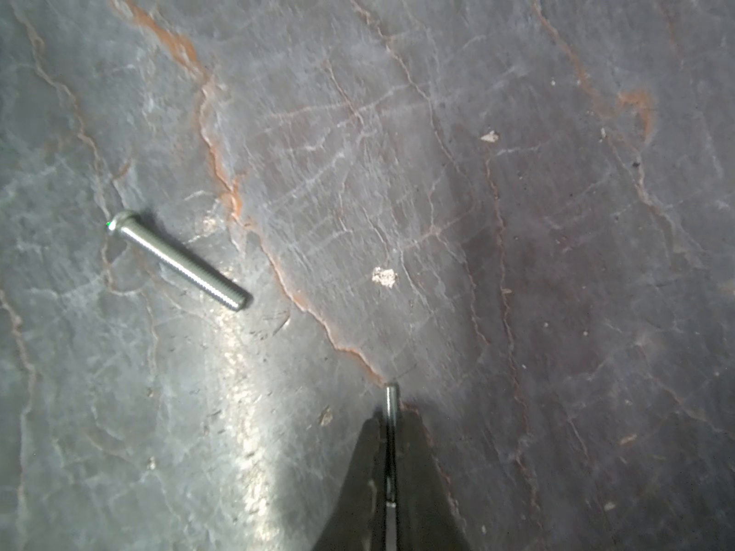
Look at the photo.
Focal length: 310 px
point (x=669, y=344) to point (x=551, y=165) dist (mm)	75
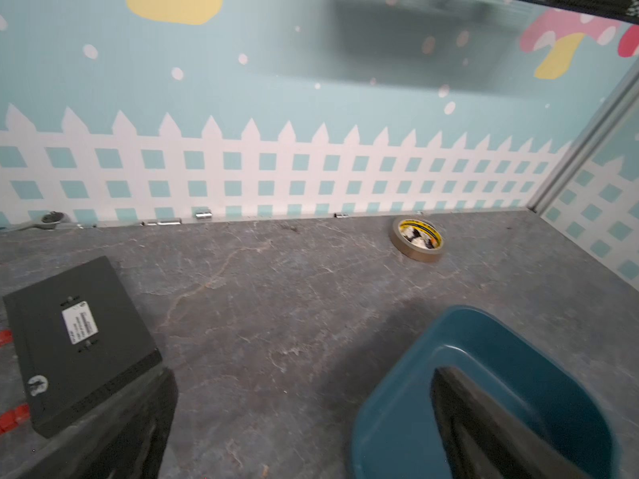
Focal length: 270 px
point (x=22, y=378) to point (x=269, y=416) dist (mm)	221
